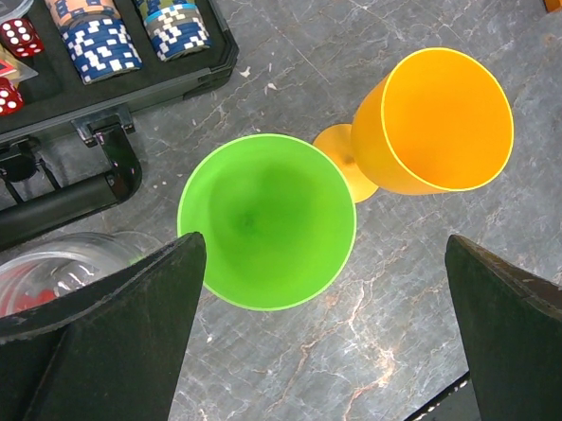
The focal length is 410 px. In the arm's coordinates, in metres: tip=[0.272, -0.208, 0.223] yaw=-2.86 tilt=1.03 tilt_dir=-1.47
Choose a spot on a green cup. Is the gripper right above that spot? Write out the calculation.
Green cup: pixel (262, 269)
Spot straight below the gripper: (256, 246)
Offset right in the picture: about -0.009 m
Offset up in the picture: about -0.013 m
Picture right, in the arm's axes = (cos(yaw), sin(yaw)) = (cos(-2.86), sin(-2.86)) = (-0.961, -0.278)
Picture up, in the arm's axes = (-sin(yaw), cos(yaw)) = (0.278, -0.961)
Move = offset right * picture right + offset up * picture up = -0.009 * (-0.961, -0.278) + (-0.013) * (0.278, -0.961) = (0.005, 0.015) m
Goal = tip + move = (0.272, -0.208) + (0.005, 0.015) = (0.277, -0.193) m
Length of the move = sqrt(0.005^2 + 0.015^2) = 0.016 m
Lined up (within 0.02 m)? 0.016 < 0.02, so yes
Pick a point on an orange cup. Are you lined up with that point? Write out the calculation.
Orange cup: pixel (430, 132)
Spot straight below the gripper: (256, 246)
Offset right in the picture: about 0.111 m
Offset up in the picture: about 0.080 m
Picture right, in the arm's axes = (cos(yaw), sin(yaw)) = (cos(-2.86), sin(-2.86)) = (-0.961, -0.278)
Picture up, in the arm's axes = (-sin(yaw), cos(yaw)) = (0.278, -0.961)
Move = offset right * picture right + offset up * picture up = 0.111 * (-0.961, -0.278) + 0.080 * (0.278, -0.961) = (-0.084, -0.108) m
Goal = tip + move = (0.272, -0.208) + (-0.084, -0.108) = (0.188, -0.316) m
Length of the move = sqrt((-0.084)^2 + (-0.108)^2) = 0.137 m
Lined up (within 0.02 m)? 0.137 >= 0.02, so no
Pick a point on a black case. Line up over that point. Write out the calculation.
Black case: pixel (70, 106)
Spot straight below the gripper: (256, 246)
Offset right in the picture: about -0.129 m
Offset up in the picture: about 0.093 m
Picture right, in the arm's axes = (cos(yaw), sin(yaw)) = (cos(-2.86), sin(-2.86)) = (-0.961, -0.278)
Picture up, in the arm's axes = (-sin(yaw), cos(yaw)) = (0.278, -0.961)
Move = offset right * picture right + offset up * picture up = -0.129 * (-0.961, -0.278) + 0.093 * (0.278, -0.961) = (0.150, -0.054) m
Goal = tip + move = (0.272, -0.208) + (0.150, -0.054) = (0.422, -0.262) m
Length of the move = sqrt(0.150^2 + (-0.054)^2) = 0.159 m
Lined up already (within 0.02 m)? 0.159 >= 0.02, so no
